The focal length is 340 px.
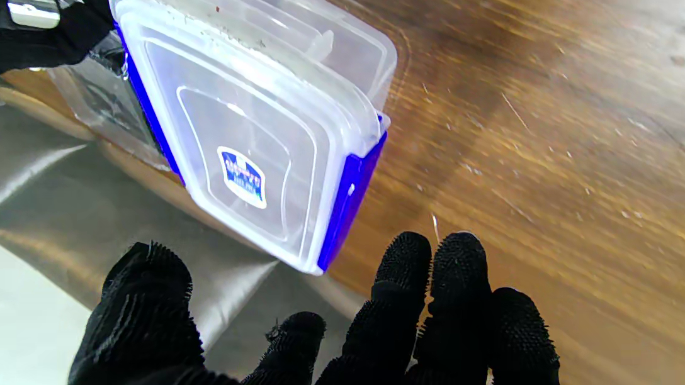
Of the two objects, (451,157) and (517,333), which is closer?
(517,333)

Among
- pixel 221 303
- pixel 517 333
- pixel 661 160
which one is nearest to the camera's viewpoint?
pixel 517 333

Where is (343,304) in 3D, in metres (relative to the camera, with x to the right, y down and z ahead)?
(0.001, 0.159, 0.484)

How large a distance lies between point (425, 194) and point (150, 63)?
0.189m

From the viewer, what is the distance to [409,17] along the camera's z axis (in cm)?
16.9

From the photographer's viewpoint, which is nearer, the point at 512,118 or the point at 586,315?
the point at 512,118

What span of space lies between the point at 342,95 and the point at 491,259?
0.650 ft

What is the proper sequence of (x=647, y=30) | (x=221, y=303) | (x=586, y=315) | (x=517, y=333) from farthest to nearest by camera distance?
(x=221, y=303)
(x=586, y=315)
(x=647, y=30)
(x=517, y=333)

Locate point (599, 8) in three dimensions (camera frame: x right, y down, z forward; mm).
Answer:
(94, -67, 131)

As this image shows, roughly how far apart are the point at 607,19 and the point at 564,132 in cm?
5.3

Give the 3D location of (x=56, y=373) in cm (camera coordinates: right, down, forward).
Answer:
(-33.3, 21.1, 37.5)

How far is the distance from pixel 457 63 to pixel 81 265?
1.702 ft

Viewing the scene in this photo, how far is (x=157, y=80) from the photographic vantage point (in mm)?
181

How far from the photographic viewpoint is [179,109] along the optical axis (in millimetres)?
195

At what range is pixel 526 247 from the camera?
24.0cm

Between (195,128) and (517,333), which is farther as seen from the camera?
(195,128)

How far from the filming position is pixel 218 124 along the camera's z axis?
0.191 m

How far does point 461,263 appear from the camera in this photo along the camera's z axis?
112mm

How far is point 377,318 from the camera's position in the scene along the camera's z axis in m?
0.104

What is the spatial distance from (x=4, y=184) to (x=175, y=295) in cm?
60.6

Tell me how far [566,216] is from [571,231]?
0.042ft

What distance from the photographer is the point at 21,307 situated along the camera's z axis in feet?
1.329

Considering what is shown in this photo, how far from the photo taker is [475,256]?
11.4 cm
